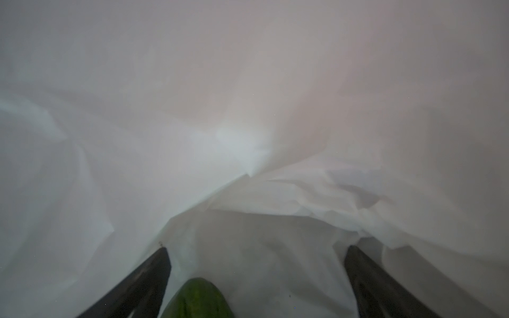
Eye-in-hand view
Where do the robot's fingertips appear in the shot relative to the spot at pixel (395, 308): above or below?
Above
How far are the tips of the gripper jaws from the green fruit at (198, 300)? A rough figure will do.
Approx. 6 cm
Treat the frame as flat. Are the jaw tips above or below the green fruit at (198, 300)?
Above
